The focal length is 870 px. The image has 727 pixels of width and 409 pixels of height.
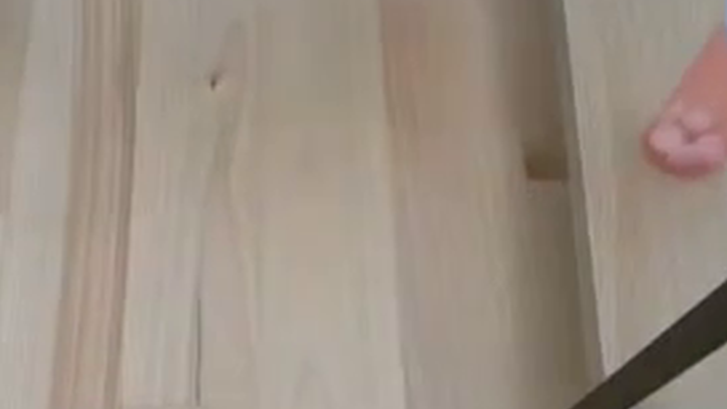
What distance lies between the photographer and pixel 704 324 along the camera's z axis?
0.624 ft

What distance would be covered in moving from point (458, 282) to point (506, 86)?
8.2 cm

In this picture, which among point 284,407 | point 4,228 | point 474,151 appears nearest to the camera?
point 284,407

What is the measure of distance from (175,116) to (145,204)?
0.039m

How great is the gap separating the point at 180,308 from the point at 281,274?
37 mm

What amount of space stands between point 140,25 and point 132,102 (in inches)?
1.46

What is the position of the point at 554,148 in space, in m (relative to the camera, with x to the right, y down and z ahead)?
(0.065, -0.019, 0.338)

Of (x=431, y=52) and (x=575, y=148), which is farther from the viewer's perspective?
(x=431, y=52)

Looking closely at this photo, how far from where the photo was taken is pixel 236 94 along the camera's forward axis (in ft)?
1.110

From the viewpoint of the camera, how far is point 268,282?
11.91 inches

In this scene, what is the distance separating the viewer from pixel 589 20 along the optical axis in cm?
30.8

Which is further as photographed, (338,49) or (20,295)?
(338,49)

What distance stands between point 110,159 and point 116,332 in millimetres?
70

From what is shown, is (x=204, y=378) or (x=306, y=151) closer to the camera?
(x=204, y=378)

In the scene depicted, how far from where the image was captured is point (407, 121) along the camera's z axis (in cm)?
33.8

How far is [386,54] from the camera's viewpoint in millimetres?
352

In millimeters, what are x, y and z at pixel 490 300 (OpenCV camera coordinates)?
(41, 33, 307)

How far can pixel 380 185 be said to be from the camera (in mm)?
325

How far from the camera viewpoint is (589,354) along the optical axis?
0.261 metres

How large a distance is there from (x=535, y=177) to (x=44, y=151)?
0.590 ft

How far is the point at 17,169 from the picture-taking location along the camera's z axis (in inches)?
12.42

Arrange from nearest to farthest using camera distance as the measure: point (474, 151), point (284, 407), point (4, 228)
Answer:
point (284, 407), point (4, 228), point (474, 151)

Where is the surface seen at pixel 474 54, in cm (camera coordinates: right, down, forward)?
(3.9, -5.5, 35.5)
